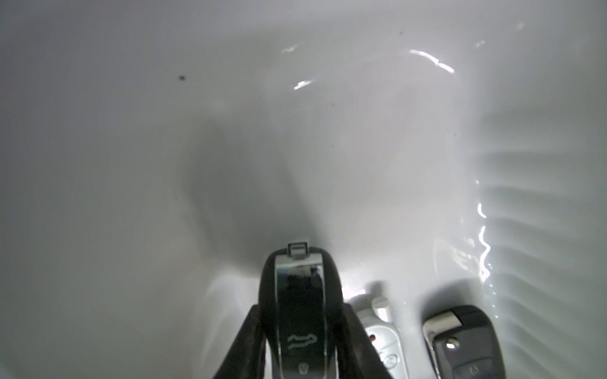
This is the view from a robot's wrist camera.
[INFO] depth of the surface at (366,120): 82 millimeters
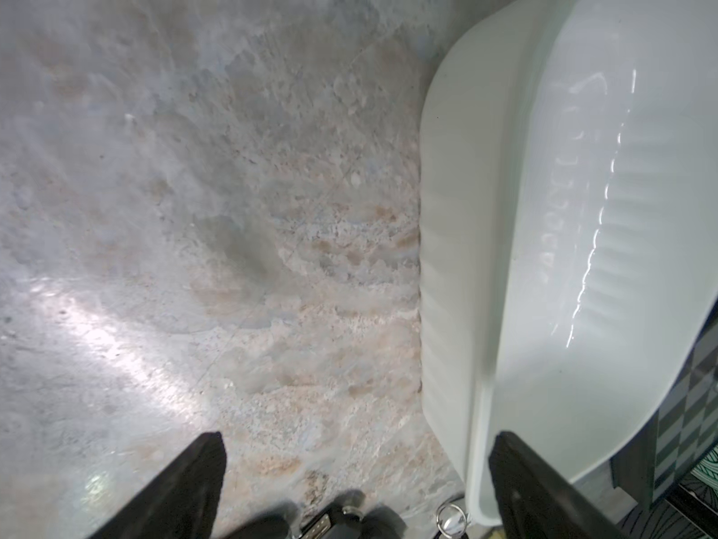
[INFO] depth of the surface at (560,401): 218 millimeters
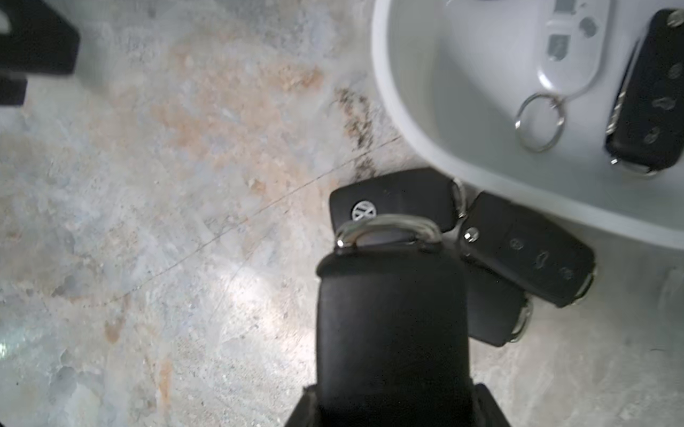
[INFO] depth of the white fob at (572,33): 173 millimeters
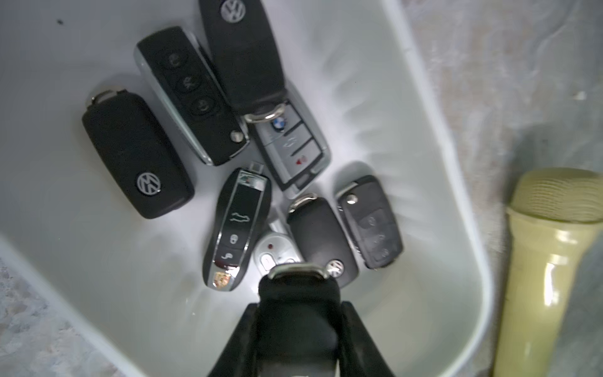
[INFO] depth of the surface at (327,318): 79 millimeters
